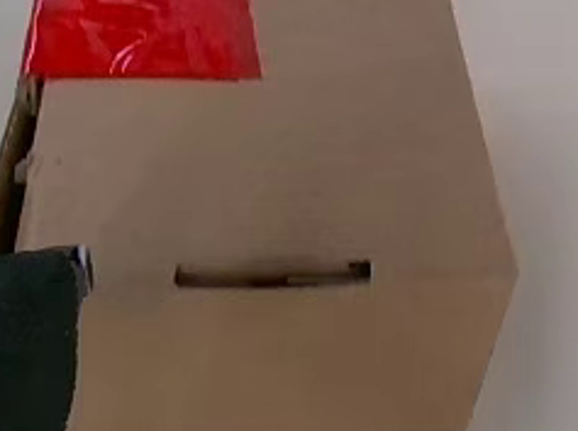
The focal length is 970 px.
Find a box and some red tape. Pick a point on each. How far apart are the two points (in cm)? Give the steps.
Box: at (293, 230), depth ≈ 16.6 cm
Red tape: at (147, 10), depth ≈ 20.1 cm
Difference in the image plane ≈ 5.7 cm
Depth difference = 20.1 - 16.6 = 3.5 cm
Distance = √(difference in the image plane² + depth difference²) = √(5.7² + 3.5²) = 6.7 cm
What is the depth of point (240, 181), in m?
0.171
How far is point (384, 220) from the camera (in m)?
0.170
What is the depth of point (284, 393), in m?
0.186
